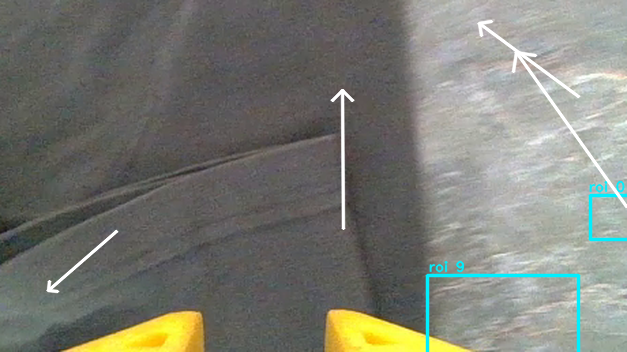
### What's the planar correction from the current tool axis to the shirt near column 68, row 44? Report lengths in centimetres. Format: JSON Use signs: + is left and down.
{"left_cm": 8.2, "down_cm": -0.9}

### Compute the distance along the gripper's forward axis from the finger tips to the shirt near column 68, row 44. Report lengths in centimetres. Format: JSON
{"estimate_cm": 14.9}

